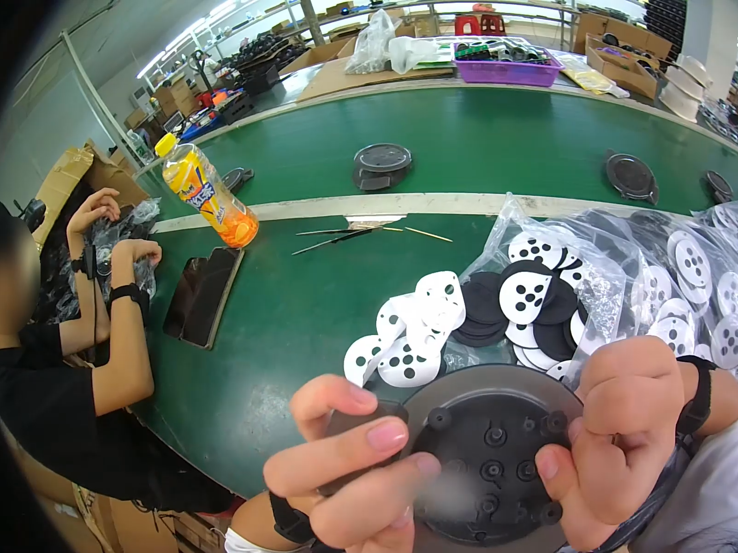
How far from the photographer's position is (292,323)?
0.327 meters

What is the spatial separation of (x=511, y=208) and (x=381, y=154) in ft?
0.810

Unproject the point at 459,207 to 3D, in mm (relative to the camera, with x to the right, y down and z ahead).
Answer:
(116, -90, 347)

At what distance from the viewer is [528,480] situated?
72mm

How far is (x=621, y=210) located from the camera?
239 millimetres

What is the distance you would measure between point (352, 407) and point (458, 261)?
0.817 ft

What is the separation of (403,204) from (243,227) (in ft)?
0.795

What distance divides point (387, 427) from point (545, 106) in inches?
29.82

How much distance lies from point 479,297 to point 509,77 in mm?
543

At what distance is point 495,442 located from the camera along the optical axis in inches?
3.40

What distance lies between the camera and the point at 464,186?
0.625 metres

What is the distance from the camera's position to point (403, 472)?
0.256ft

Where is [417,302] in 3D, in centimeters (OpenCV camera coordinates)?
(4.8, 2.6, 28.0)

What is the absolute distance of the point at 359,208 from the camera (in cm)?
39.5

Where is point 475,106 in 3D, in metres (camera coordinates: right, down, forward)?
(0.263, -0.446, 0.606)

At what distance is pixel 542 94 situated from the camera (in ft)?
1.662

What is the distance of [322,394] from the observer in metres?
0.093

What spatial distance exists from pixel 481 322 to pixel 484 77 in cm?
56.1
